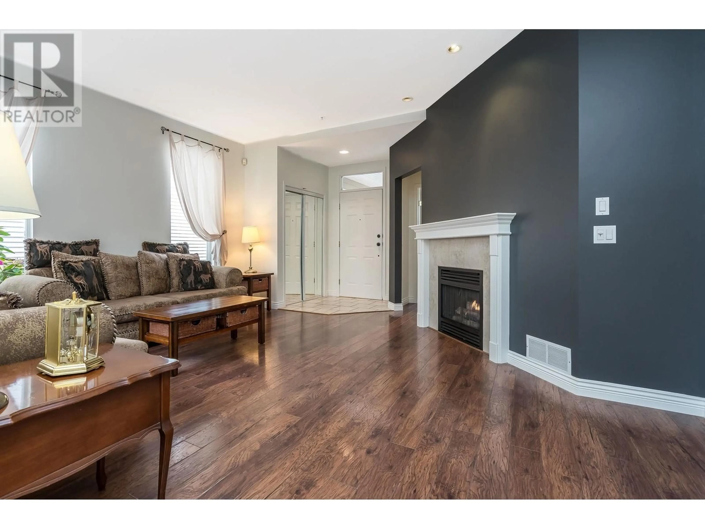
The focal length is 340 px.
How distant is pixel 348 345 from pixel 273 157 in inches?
135

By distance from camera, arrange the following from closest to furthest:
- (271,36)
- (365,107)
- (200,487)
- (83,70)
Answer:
(200,487) → (271,36) → (83,70) → (365,107)

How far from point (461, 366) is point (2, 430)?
2.66 meters

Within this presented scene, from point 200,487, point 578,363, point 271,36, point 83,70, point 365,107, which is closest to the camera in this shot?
point 200,487

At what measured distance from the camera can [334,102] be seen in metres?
4.07

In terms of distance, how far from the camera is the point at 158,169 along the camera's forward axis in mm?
4367

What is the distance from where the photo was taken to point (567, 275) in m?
2.33

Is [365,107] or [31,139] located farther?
[365,107]

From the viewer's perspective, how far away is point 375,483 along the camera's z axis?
1.35 m

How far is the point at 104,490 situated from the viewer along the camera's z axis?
130cm

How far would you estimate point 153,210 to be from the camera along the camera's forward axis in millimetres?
4336

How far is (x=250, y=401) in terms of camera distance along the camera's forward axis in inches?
83.2

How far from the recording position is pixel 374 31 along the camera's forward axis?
268 centimetres

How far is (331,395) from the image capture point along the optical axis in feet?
7.19

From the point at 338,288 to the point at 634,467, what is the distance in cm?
550

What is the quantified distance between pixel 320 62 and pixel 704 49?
2.65m

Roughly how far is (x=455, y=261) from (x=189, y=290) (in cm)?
301

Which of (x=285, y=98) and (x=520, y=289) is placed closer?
(x=520, y=289)

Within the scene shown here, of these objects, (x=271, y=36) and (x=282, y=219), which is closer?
(x=271, y=36)

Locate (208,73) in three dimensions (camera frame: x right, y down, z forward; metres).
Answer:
(-1.39, -1.85, 3.31)

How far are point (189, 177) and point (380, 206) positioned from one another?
3151 mm

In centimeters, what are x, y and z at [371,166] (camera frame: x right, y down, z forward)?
(36, -180, 626)

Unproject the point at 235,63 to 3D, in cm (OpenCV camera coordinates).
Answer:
(-107, -184, 313)
